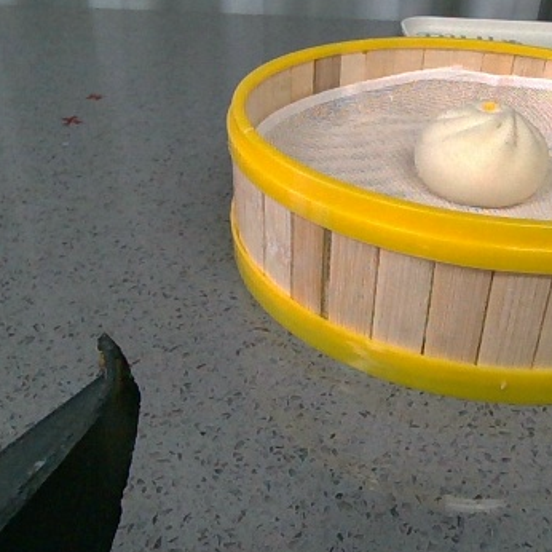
Q1. With respect to the yellow-rimmed wooden steamer basket near [501, 302], does the cream-white pleated bun near [482, 153] appear down or up in the frame?
A) down
B) up
A1. B

Q2. Looking at this photo, which direction (right or left) should the gripper shift to avoid the cream-white pleated bun near [482, 153]?
A) left
B) right
A2. A

Q3. Should the gripper move right or left so that it ends up closer to the yellow-rimmed wooden steamer basket near [501, 302]?
A) left
B) right
A3. B

